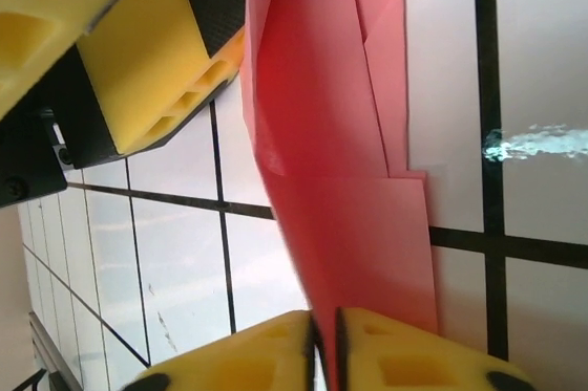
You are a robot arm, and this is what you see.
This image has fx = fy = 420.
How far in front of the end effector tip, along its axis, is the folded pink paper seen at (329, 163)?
2.2cm.
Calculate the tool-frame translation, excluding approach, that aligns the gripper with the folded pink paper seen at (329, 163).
Right by 0.1cm, up by 3.1cm.
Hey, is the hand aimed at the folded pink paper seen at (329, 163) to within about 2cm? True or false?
False.
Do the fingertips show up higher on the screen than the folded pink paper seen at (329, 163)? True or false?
False.
